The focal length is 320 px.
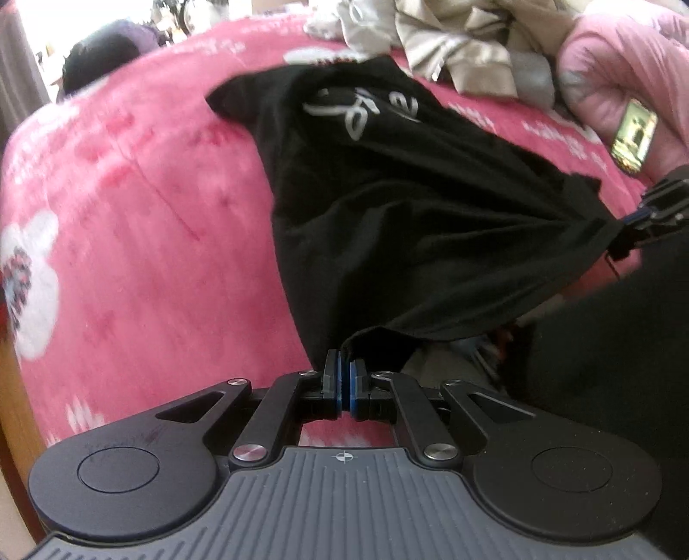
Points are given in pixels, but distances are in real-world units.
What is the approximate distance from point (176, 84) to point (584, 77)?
74.7 centimetres

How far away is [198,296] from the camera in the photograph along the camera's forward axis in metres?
0.228

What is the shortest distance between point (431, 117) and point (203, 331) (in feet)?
1.043

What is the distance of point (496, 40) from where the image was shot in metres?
0.459

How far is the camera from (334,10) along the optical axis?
1.744 feet

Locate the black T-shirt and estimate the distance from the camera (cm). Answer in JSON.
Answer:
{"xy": [387, 207], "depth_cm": 23.7}

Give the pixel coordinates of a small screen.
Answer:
(635,137)

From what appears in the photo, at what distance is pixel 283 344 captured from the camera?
215 millimetres

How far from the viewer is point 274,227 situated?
245 millimetres

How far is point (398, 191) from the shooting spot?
0.849 ft

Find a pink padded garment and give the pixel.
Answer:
(624, 64)

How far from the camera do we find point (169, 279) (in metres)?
0.232

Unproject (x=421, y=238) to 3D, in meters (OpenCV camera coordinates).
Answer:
(0.055, -0.033, 0.235)

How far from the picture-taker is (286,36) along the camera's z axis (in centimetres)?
52.1

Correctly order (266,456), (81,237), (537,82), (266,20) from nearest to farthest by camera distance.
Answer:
1. (266,456)
2. (81,237)
3. (537,82)
4. (266,20)

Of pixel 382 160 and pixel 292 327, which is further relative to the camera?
pixel 382 160

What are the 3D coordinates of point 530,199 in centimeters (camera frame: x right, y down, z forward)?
(16.7, -7.6, 25.3)

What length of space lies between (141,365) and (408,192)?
252 mm

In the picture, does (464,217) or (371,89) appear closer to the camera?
(464,217)

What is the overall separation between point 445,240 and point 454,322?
74 mm
